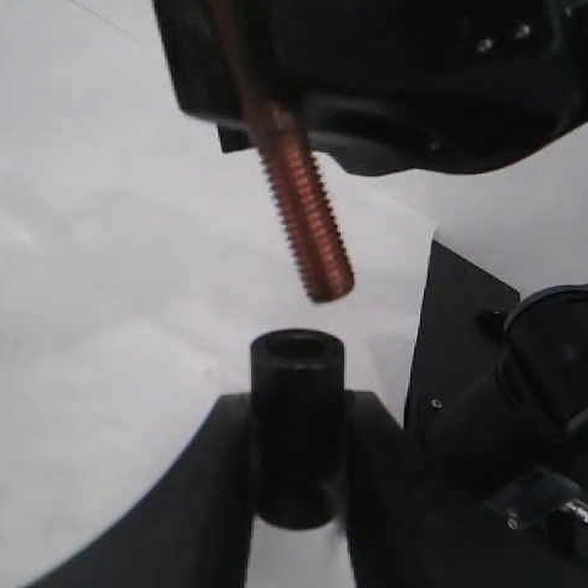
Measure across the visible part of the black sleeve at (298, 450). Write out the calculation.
Actual span ≈ 3.5 cm
Edge pixels: (298, 330), (298, 529)
Span in the image = 529 - 330 = 199 px
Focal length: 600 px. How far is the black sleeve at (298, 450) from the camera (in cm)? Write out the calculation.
Distance from the camera = focal length · actual span / span in the image = 600 · 3.5 / 199 = 10.6 cm
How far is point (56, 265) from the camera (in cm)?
41.4
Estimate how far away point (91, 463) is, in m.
0.329
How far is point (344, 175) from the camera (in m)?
0.714
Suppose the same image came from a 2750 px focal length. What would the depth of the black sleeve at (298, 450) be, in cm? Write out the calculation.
Distance from the camera = focal length · actual span / span in the image = 2750 · 3.5 / 199 = 48.4 cm
